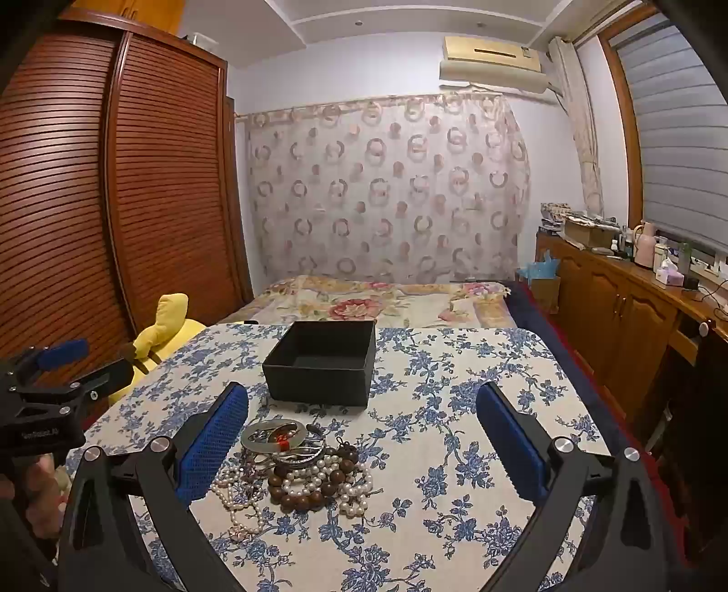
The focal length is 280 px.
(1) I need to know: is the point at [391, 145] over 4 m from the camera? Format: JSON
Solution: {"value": false}
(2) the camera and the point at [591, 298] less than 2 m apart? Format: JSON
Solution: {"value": true}
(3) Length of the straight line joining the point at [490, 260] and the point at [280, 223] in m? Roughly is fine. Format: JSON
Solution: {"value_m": 1.8}
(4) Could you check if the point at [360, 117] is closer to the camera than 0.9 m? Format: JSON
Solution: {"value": false}
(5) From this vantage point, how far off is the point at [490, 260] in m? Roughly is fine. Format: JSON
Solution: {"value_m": 2.1}
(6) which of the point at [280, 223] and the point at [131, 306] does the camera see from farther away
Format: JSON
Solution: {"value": "point at [280, 223]"}
